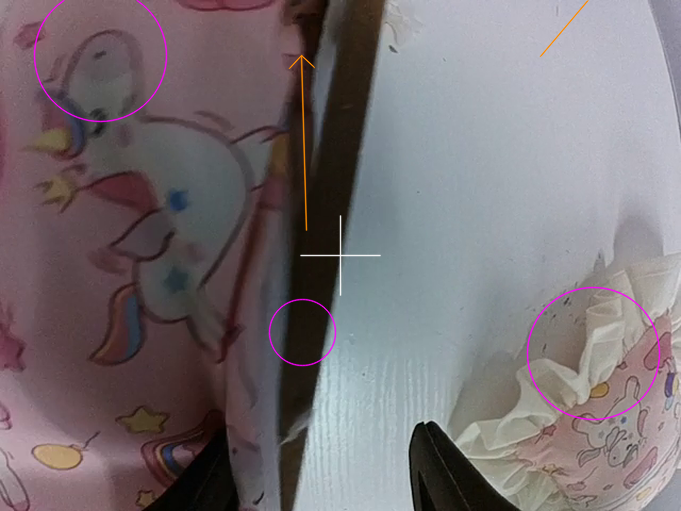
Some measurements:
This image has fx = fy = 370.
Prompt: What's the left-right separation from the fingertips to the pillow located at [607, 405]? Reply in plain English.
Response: 16.7 cm to the right to line up with the pillow located at [607, 405].

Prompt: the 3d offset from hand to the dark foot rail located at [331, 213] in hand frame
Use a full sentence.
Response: The dark foot rail located at [331, 213] is 0.1 cm to the right, 2.5 cm up and 11.6 cm forward.

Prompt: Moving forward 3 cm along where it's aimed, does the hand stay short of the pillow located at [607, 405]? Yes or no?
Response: Yes.

